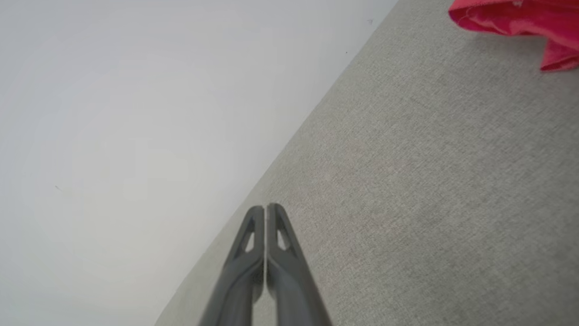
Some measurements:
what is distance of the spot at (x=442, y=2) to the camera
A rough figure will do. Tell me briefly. Somewhere near 0.29 m.
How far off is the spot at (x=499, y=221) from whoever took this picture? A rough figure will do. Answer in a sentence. The spot at (x=499, y=221) sits about 0.16 m away.
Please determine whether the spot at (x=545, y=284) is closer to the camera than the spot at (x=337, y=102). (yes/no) Yes.
